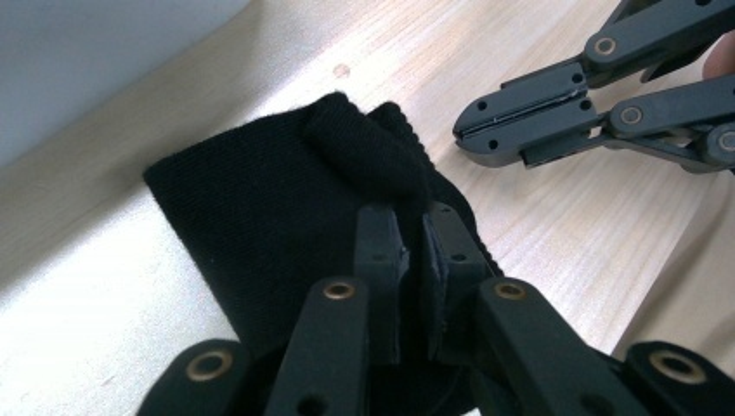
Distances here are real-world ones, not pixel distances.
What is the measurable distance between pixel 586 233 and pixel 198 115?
0.515 feet

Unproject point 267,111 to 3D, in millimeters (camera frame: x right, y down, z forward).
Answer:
(-35, -33, 130)

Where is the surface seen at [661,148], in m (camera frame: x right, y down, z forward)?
(0.084, -0.017, 0.107)

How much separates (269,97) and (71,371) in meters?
0.100

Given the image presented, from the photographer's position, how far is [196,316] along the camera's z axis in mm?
113

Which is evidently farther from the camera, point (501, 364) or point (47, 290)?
point (47, 290)

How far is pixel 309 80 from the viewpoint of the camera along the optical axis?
136 millimetres

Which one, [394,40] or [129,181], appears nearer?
[129,181]

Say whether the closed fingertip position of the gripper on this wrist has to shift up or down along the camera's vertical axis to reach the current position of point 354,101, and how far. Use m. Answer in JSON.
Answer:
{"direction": "up", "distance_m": 0.047}

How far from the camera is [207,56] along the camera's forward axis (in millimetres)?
127

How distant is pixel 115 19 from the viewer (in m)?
0.088

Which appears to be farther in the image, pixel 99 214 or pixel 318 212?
pixel 99 214

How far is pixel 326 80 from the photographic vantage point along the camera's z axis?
13.8cm

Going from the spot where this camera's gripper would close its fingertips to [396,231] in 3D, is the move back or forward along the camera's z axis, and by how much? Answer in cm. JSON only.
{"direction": "back", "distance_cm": 2.6}

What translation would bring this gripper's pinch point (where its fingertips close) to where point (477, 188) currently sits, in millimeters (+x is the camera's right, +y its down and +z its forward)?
(33, -15, 34)

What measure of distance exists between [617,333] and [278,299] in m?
0.145

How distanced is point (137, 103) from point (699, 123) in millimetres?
164

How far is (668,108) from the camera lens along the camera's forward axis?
0.332 ft

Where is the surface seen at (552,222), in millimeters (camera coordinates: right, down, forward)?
(76, 6, 154)

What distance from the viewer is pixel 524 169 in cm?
15.5

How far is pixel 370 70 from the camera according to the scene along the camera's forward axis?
0.143 metres

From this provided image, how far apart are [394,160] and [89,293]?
94mm

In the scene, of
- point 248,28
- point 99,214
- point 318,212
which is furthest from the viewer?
point 248,28

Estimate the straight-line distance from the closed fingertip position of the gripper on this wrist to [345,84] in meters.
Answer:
0.062

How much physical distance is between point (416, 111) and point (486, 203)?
0.045 meters

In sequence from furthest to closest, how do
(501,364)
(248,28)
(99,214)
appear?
(248,28) → (99,214) → (501,364)

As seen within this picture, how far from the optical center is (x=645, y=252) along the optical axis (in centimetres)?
16.4
